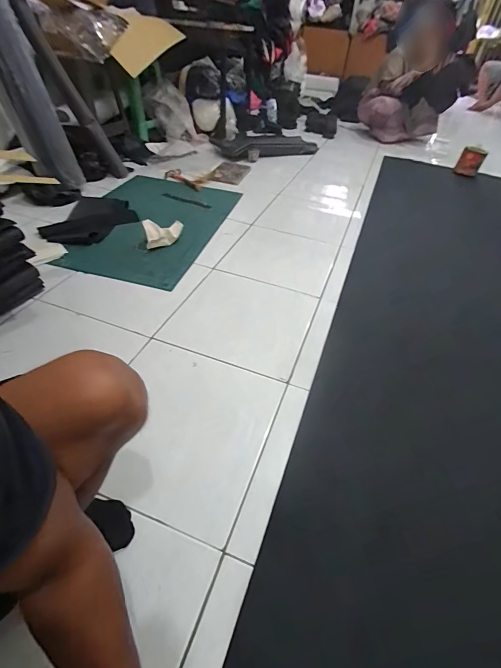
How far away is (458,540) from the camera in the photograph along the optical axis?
0.585 meters

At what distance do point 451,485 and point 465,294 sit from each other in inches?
84.40

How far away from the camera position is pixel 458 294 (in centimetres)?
238.3

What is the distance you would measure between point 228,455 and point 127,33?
6.805 ft

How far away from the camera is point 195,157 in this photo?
6.952 ft

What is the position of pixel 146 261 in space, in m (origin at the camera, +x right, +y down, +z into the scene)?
(-0.376, -0.262, 1.209)

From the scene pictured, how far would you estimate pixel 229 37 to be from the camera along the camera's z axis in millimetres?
2149

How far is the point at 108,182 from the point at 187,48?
3.415 feet

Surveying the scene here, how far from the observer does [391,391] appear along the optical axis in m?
0.766

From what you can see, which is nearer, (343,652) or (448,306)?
(343,652)

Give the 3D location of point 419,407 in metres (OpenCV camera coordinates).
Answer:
(0.369, 0.161, 0.726)

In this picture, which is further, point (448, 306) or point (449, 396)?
point (448, 306)

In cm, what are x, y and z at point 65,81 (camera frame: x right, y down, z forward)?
(-87.3, -118.3, 158.1)

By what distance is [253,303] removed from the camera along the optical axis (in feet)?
3.537

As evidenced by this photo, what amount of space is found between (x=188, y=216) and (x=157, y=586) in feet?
4.328

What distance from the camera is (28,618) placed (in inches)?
12.07

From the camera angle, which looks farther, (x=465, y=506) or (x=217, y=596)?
(x=465, y=506)

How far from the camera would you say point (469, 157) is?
7.035 ft

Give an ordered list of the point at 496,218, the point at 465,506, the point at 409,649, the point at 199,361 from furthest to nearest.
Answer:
1. the point at 496,218
2. the point at 199,361
3. the point at 465,506
4. the point at 409,649

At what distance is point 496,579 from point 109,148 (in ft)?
6.918

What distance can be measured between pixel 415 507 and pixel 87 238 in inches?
51.93

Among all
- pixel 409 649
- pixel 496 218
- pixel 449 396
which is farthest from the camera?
pixel 496 218

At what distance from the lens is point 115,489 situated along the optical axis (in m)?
0.621
